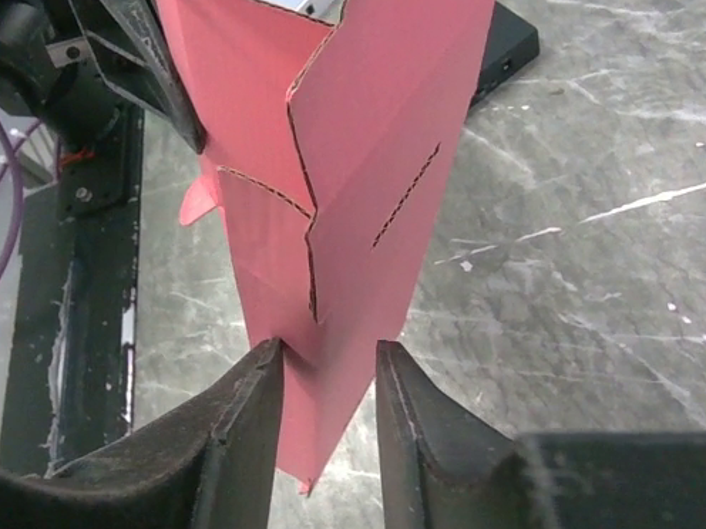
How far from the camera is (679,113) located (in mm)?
399

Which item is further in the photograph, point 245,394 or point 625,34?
point 625,34

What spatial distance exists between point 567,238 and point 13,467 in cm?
42.4

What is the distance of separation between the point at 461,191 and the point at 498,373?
13.2 centimetres

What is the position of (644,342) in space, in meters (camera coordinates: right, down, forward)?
(0.164, 0.044, 0.346)

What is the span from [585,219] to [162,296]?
0.313 meters

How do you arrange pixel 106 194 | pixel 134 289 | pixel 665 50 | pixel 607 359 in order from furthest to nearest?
1. pixel 106 194
2. pixel 134 289
3. pixel 665 50
4. pixel 607 359

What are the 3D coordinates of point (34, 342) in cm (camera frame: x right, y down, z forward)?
(-25.8, 6.3, 49.8)

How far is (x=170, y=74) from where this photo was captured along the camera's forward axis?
23.8 cm

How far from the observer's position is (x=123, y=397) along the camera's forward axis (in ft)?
1.477

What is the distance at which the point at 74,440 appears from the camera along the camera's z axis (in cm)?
44.5

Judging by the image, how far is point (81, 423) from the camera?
0.450 metres

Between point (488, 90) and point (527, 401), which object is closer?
point (527, 401)

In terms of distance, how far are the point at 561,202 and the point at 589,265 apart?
4.8cm

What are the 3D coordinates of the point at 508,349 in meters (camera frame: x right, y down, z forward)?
(0.094, 0.051, 0.370)

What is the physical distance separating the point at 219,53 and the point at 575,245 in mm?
267

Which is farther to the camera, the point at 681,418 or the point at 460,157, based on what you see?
the point at 460,157

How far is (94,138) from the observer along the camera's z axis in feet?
1.848

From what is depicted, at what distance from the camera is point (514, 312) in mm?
379

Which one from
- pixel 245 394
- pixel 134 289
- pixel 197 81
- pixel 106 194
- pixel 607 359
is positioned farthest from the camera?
pixel 106 194

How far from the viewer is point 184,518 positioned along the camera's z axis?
0.203 ft

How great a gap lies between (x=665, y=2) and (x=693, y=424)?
0.300 meters

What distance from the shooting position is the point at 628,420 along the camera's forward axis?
1.087 ft
